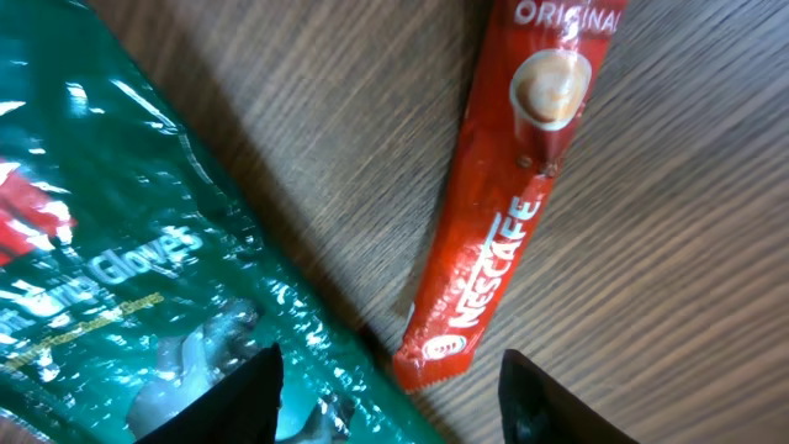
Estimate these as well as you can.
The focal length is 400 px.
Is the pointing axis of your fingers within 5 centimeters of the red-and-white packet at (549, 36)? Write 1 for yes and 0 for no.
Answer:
0
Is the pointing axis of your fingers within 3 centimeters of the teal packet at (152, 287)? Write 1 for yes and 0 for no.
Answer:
0
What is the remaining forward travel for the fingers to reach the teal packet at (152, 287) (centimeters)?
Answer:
2.3 centimeters
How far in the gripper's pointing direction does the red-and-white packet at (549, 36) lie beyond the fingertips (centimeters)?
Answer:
1.6 centimeters
